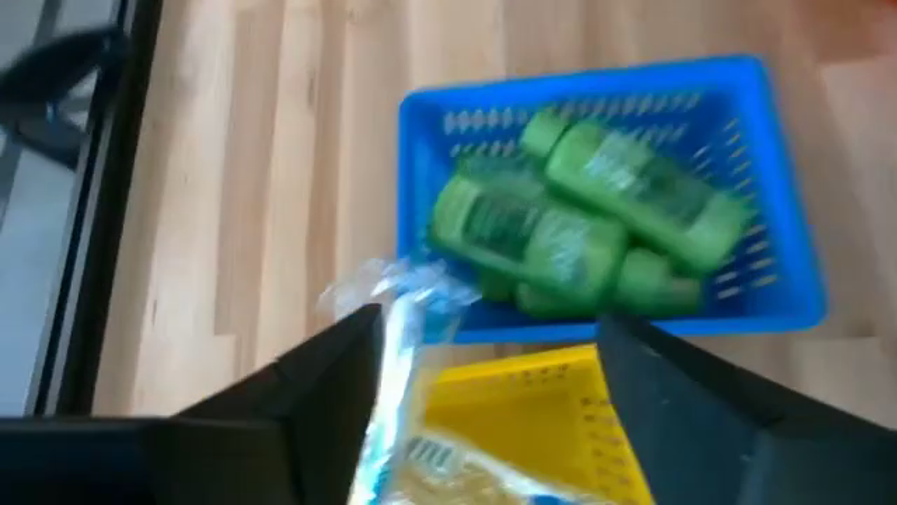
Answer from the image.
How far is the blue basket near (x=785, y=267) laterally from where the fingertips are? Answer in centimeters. Right 10.9 centimeters.
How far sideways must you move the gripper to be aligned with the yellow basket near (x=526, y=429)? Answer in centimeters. Right 2.3 centimeters.
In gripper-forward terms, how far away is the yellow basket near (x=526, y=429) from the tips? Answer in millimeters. 66 millimeters.
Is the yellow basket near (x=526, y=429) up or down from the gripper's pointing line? Down.
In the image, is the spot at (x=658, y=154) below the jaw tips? No.
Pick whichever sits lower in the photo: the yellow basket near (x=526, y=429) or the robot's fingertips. The yellow basket near (x=526, y=429).
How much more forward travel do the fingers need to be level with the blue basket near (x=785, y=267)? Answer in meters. 0.054 meters.
